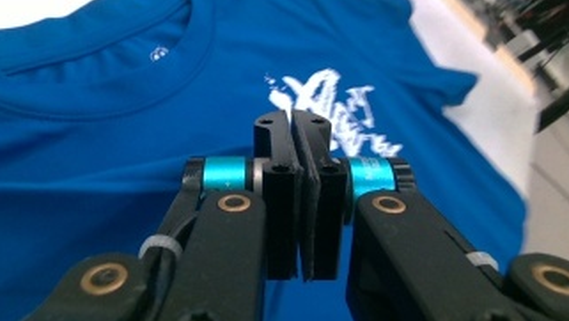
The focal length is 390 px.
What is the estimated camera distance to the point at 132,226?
0.455 ft

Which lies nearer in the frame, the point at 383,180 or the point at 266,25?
the point at 383,180

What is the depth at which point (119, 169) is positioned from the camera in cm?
14.5

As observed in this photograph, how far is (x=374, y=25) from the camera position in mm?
300

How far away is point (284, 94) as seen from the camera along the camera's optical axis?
21.3cm

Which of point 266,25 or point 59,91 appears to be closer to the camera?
point 59,91

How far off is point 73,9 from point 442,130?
0.800 feet

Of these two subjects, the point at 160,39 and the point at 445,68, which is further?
the point at 445,68

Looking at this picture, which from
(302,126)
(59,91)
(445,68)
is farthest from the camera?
(445,68)

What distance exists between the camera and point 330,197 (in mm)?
86

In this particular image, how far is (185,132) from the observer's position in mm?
168

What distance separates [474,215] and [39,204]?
248 mm

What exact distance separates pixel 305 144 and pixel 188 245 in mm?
45

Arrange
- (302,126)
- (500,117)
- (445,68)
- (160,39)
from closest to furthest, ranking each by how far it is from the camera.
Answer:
(302,126), (160,39), (445,68), (500,117)

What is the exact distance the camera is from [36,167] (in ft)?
0.422

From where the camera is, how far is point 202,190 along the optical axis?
3.50 inches

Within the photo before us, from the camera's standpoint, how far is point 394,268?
61 millimetres

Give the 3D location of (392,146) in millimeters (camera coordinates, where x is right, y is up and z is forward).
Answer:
(66, 9, 244)

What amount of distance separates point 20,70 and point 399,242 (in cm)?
14.8

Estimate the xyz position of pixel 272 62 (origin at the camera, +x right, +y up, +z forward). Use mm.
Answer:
(-7, 56, 219)

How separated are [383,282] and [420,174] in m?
0.193

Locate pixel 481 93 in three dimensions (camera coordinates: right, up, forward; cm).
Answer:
(17.7, 6.1, 35.7)

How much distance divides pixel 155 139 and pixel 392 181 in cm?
10.5
